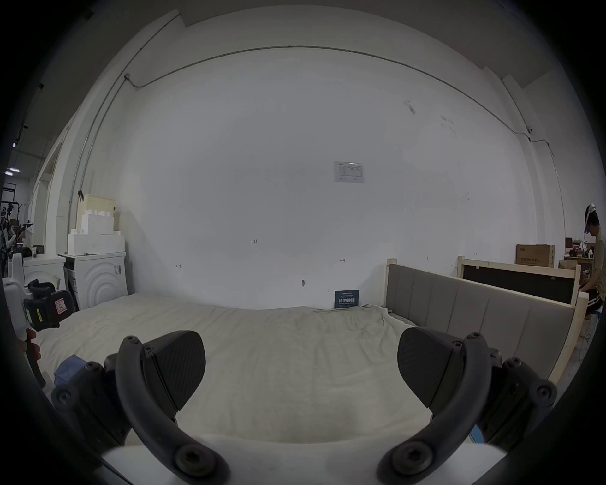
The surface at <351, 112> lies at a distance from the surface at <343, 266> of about 4 feet.
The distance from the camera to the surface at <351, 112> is 4 feet.
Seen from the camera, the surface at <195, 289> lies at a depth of 4 feet.
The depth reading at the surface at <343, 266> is 4 feet.
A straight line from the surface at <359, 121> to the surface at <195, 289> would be 6 feet long.
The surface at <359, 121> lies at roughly 4 feet from the camera.
